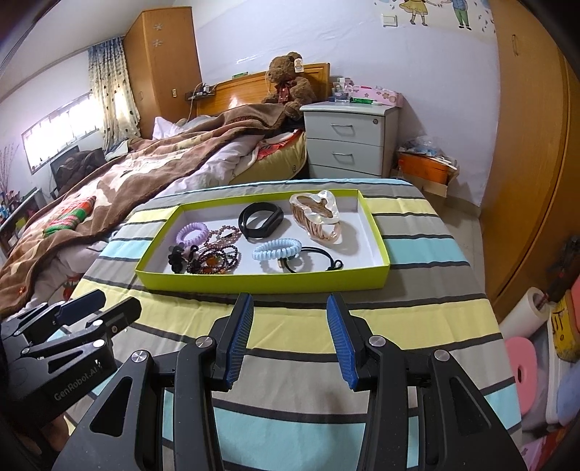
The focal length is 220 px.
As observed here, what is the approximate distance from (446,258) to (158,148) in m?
1.597

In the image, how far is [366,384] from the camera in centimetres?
6.3

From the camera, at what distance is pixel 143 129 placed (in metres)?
1.941

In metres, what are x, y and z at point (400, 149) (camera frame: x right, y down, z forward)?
(0.620, -0.517, 1.044)

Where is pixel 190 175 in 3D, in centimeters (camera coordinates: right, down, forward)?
(-32.0, -22.1, 65.7)

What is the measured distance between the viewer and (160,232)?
0.272 meters

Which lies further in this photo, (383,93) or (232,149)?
(383,93)

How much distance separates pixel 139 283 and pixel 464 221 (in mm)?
1480

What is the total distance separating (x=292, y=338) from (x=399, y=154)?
1154 mm

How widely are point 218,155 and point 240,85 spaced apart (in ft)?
3.931

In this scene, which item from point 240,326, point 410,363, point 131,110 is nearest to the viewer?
point 410,363

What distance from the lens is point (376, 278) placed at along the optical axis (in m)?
0.195

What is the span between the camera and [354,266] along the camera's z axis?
0.233 meters

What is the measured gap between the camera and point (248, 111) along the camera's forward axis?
1.033 meters

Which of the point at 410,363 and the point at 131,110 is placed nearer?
the point at 410,363

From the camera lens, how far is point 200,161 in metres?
0.760

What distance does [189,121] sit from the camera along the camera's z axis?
1823 millimetres

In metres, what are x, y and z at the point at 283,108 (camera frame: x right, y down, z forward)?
(-0.026, -0.716, 1.027)

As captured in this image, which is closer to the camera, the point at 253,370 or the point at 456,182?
the point at 253,370

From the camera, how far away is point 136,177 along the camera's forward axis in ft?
2.307

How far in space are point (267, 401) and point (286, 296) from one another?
0.341 feet

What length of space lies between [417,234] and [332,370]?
20.5 centimetres

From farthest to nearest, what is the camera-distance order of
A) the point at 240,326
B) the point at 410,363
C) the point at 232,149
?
the point at 232,149, the point at 240,326, the point at 410,363
